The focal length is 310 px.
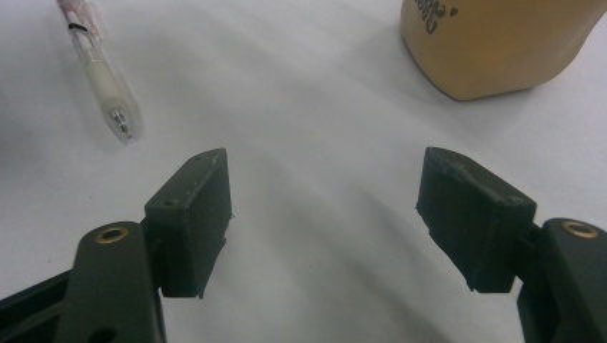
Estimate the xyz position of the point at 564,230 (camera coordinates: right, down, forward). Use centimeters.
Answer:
(5.4, 1.2, 6.3)

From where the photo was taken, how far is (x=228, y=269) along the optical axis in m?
0.11

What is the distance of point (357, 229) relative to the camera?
0.12m

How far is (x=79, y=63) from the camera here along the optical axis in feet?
0.58

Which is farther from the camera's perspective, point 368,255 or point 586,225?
point 368,255

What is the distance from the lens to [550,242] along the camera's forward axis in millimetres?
61

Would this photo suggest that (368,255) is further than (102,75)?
No

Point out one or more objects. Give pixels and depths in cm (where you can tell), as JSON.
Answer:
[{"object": "cup", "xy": [494, 43], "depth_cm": 11.8}, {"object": "clear plastic pen", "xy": [100, 70]}]

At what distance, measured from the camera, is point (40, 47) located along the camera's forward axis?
0.18 metres

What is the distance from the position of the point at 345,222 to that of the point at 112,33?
18.3cm

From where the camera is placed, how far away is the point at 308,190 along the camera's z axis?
0.421 ft

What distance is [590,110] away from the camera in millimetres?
143

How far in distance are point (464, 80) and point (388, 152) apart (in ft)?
0.15

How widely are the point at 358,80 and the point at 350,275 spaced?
97mm

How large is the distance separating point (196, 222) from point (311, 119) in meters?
0.09

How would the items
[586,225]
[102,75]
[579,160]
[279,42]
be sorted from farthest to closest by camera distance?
[279,42], [102,75], [579,160], [586,225]

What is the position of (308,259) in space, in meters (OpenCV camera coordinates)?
(0.002, 0.032, 0.113)

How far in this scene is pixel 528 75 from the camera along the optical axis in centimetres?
13.2
